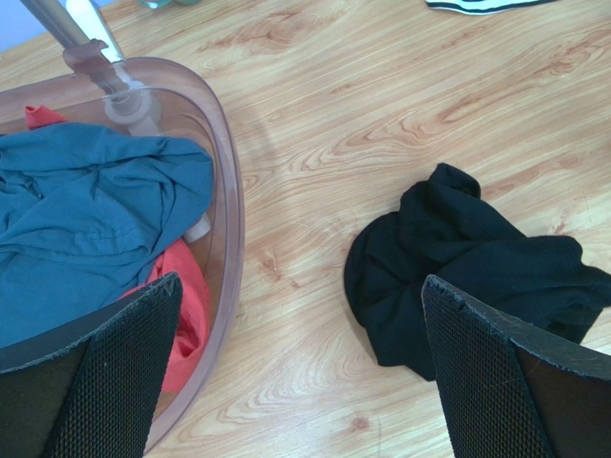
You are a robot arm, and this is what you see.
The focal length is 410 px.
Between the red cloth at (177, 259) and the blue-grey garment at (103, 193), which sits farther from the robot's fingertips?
the blue-grey garment
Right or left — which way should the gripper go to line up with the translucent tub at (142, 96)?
left
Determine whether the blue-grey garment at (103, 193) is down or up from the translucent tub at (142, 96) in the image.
down
